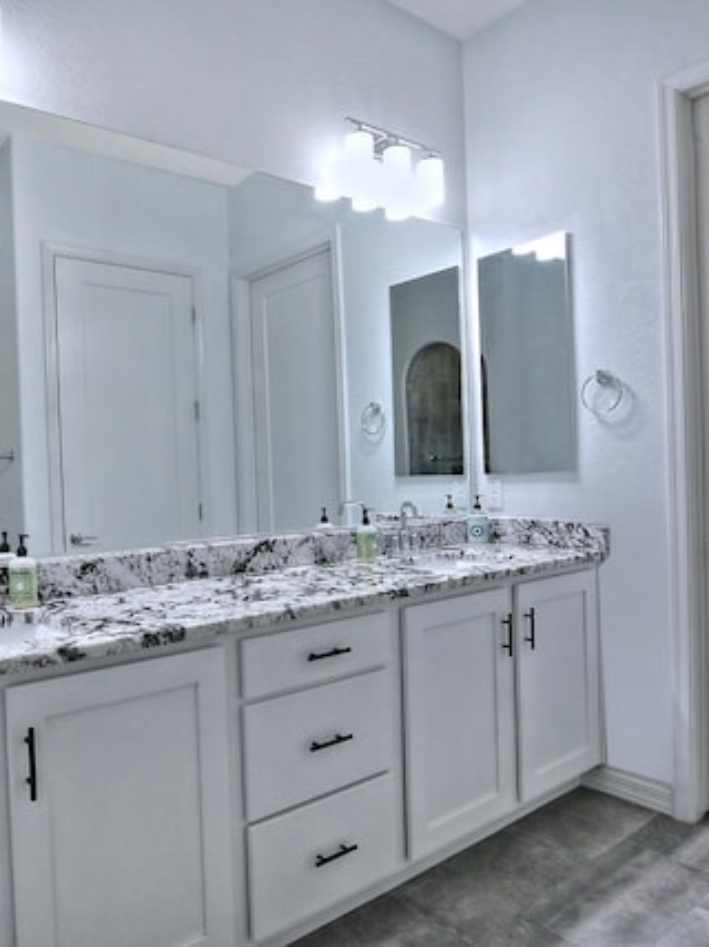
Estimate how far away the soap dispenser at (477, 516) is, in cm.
264.5
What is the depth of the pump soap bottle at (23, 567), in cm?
162.6
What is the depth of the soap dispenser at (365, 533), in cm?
232.2
